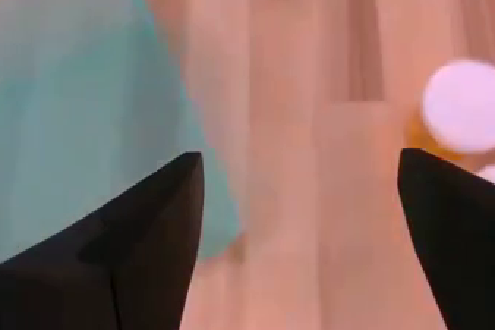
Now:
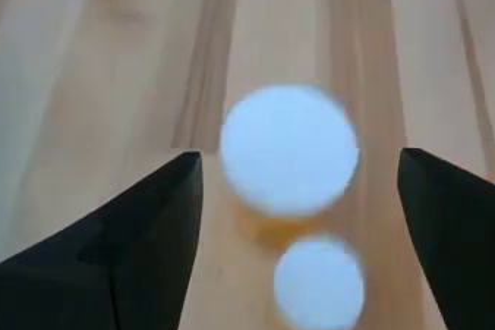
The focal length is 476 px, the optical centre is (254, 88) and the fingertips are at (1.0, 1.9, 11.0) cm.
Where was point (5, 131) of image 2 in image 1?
[223, 96]
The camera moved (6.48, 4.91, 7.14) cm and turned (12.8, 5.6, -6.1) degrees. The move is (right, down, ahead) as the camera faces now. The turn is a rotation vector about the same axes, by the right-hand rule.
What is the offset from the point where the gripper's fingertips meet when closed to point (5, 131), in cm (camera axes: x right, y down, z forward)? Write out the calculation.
Same point in image 1: (223, 96)
Lens distortion: small
With the camera's turn undone = (223, 96) rotated by (-12.8, -5.6, 6.1) degrees = (168, 199)
Shift in x = 168 - 5 = 163 px
Pixels from centre = 168 - 254 = -86 px
Depth = (focal length * move right - pixels from centre * move ahead) / shift = (476 * 6.48 - (-86) * 7.14) / 163 = (3084.48 - (-614.04)) / 163 = 3698.52 / 163 = 22.7 cm
Right of the camera ≈ -12.1 cm
Down from the camera ≈ 2.0 cm
From the fingertips = (right, down, depth) - fingertips = (-12.1, 2.0, 22.7) - (1.0, 1.9, 11.0) = (-13.1, 0.1, 11.7) cm
Between the fingers? no
